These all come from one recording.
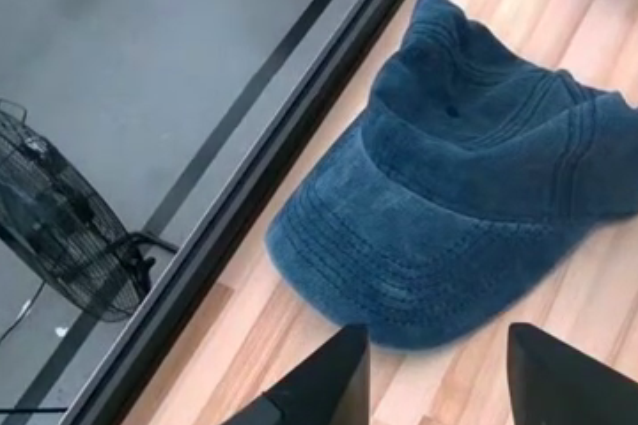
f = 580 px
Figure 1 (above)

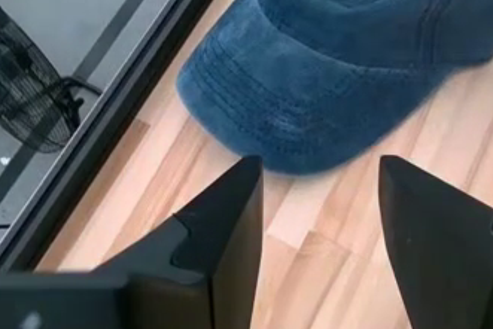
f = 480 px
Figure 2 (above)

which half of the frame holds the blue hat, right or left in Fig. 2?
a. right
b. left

a

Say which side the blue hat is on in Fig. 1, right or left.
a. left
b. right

b

